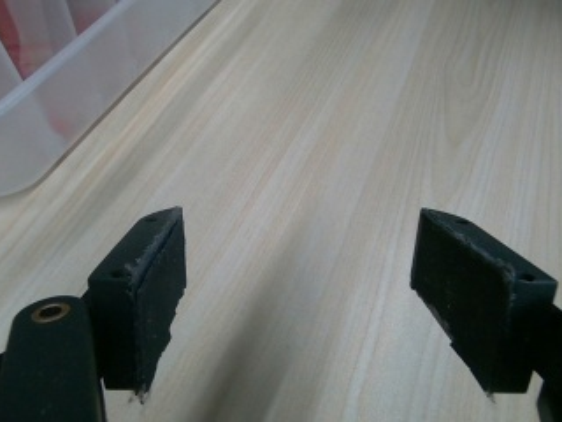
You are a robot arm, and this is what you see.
<question>If I'm looking through this camera, how far away is the point at (222,51)? Roughly is fine. Tell me briefly.</question>
<answer>21 centimeters, roughly.</answer>
<question>Please tell me the depth of the point at (338,366) as seen from the camera. Roughly is fine. Tell me briefly.</question>
<answer>Estimated at 14 centimeters.</answer>
<question>What's the camera's distance to the point at (241,257)? Roughly is fine. Tell me briefly.</question>
<answer>16 centimeters, roughly.</answer>
<question>Estimate the distance that separates the point at (338,366) and the point at (329,146). Roughly is fine. Tell me briefly.</question>
<answer>Around 10 centimeters.</answer>
<question>Compared with the point at (322,173), is the point at (550,90) farther from the camera? (Y/N)</question>
<answer>Y</answer>
<question>The point at (41,55) and the point at (329,146): which of them is farther from the lens? Tell me briefly.</question>
<answer>The point at (329,146) is farther.</answer>
